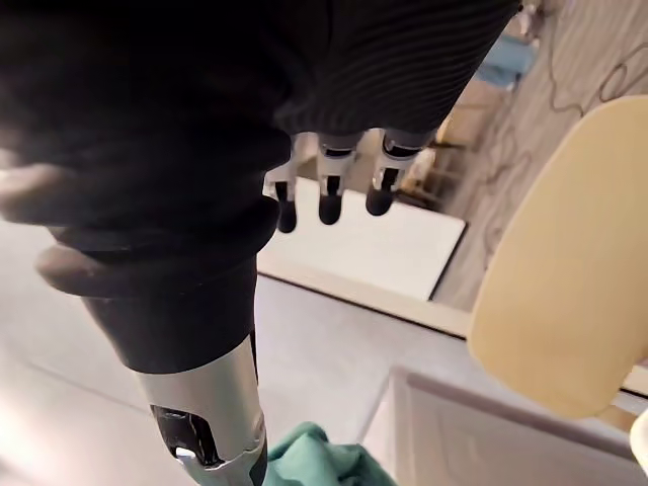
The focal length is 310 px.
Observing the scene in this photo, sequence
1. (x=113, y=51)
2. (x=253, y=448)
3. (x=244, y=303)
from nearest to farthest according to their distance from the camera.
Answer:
(x=113, y=51) → (x=244, y=303) → (x=253, y=448)

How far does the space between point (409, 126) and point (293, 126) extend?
1.32 inches

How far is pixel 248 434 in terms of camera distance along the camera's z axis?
14.1 centimetres

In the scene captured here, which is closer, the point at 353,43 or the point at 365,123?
the point at 353,43

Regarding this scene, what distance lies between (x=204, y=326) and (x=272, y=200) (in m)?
0.033

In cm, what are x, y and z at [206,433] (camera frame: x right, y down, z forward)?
(-3.5, 5.7, 9.8)

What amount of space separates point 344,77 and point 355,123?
0.018 metres

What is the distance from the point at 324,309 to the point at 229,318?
1.980 feet

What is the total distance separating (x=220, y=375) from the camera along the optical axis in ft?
0.276

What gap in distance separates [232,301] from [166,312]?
14 millimetres

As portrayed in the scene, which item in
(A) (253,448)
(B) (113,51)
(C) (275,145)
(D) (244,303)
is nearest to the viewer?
(B) (113,51)

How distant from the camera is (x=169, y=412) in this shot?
0.293 feet

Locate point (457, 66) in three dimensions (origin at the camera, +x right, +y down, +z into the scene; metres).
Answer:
(0.029, -0.038, 0.061)

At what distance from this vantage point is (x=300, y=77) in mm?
56

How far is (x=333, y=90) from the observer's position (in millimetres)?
63

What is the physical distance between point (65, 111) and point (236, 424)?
10.5 centimetres

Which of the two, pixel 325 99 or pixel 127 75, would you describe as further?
pixel 325 99

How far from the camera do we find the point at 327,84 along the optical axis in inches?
2.40

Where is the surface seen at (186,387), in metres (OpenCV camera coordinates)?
(-0.034, 0.035, 0.082)

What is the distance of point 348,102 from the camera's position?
6.8 cm

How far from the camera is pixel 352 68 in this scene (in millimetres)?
58

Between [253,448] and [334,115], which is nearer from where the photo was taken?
[334,115]

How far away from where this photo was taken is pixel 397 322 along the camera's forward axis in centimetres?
62.2
